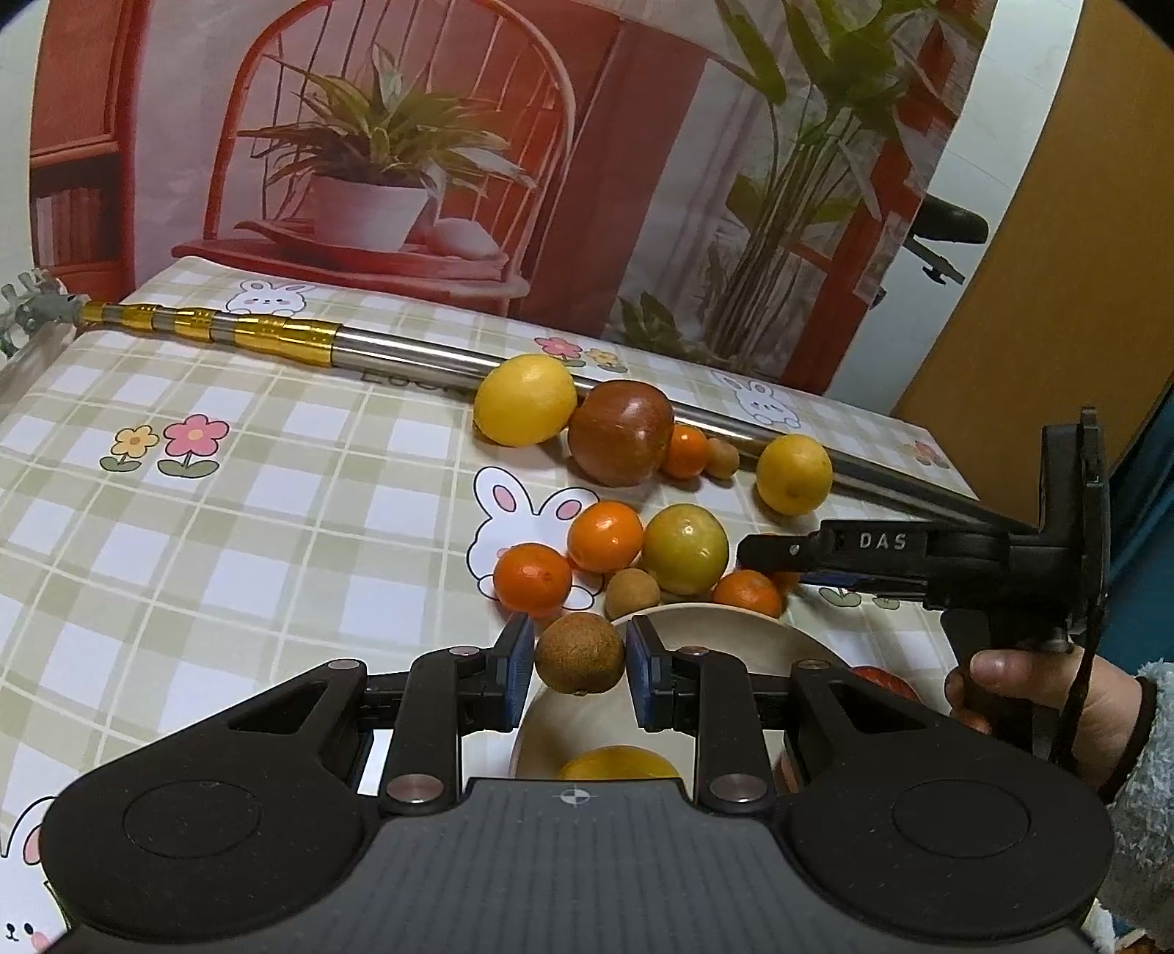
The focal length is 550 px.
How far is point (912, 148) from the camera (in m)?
0.534
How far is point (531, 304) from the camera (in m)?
0.665
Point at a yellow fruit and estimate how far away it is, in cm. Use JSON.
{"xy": [619, 764], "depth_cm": 15.9}
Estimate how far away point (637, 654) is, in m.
0.120
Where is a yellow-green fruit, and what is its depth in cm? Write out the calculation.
Pixel: (684, 546)
Edge pixels: (650, 521), (719, 579)
Apparent span = sqrt((719 - 650)^2 + (579 - 521)^2) = 90 px
True span ≈ 4.6 cm
Distance = focal length * true span / apparent span = 550 * 4.6 / 90 = 28.1 cm
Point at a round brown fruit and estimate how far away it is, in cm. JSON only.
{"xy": [580, 652], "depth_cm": 13.1}
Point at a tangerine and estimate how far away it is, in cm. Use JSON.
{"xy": [749, 590], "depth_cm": 26.0}
